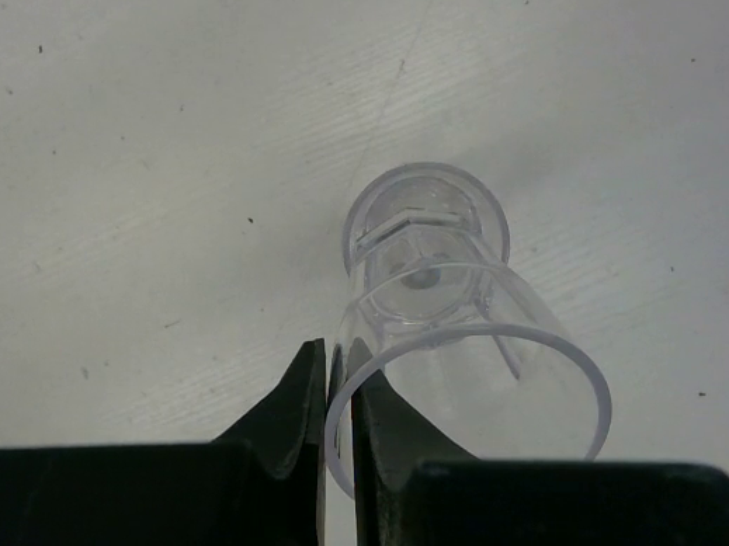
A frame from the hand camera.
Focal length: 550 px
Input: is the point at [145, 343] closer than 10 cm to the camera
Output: no
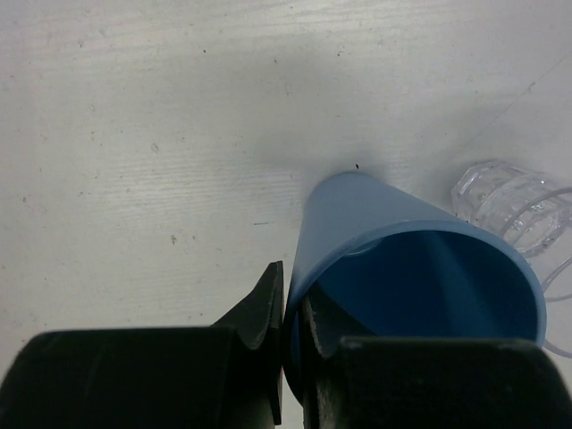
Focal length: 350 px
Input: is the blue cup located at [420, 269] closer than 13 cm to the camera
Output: no
